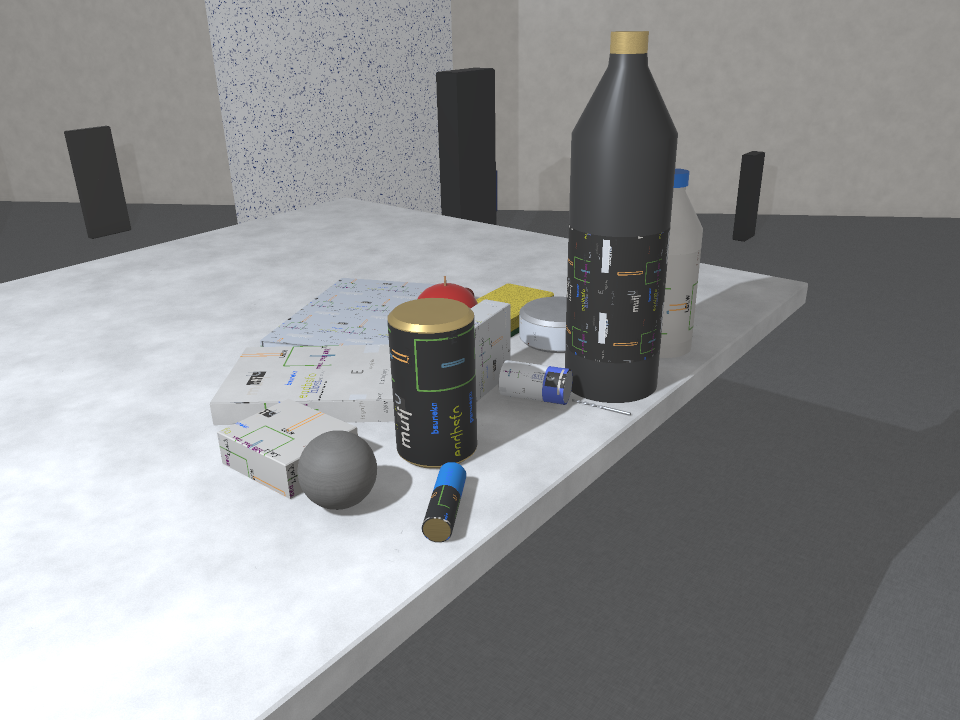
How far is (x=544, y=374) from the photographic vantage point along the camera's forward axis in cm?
70.2

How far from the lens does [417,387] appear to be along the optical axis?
58.7cm

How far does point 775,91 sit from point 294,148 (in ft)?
8.220

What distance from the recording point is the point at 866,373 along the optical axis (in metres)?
2.219

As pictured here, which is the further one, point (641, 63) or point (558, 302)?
point (558, 302)

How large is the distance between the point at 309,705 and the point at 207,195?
422.9 centimetres

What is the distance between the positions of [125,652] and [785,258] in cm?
317.8

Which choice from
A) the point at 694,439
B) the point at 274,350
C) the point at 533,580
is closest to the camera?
the point at 274,350

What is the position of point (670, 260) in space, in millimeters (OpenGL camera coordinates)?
(184, 96, -759)

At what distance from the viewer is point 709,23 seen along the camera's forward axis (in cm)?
356.5

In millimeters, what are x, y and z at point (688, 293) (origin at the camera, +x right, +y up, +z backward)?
(207, 66, -779)

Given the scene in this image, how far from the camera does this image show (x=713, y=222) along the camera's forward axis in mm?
3753

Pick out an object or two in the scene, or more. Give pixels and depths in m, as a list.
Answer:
- bottle [619, 229]: 0.648 m
- battery [444, 503]: 0.540 m

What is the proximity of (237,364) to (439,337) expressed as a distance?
0.907ft

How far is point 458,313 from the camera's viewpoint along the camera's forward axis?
58.9 cm

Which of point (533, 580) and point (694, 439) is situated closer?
point (533, 580)

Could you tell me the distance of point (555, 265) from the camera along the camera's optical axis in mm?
1092

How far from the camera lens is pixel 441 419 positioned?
23.50 inches
